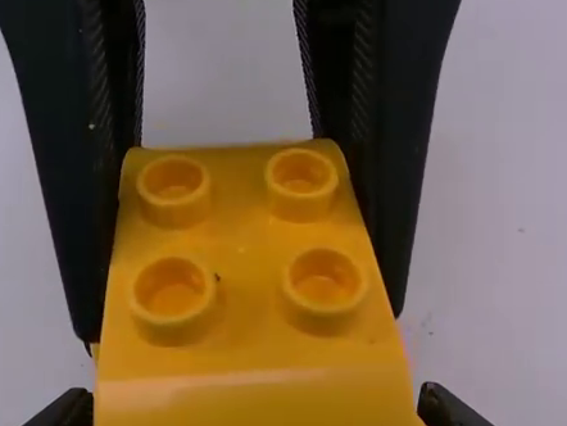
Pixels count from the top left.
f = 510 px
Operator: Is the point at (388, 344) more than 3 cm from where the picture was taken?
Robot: yes
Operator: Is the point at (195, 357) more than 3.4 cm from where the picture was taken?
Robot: yes
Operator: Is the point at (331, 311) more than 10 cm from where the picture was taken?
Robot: no
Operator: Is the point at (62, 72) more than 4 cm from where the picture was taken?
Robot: yes
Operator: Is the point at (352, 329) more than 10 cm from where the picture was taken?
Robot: no
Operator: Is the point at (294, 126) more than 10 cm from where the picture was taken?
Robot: yes
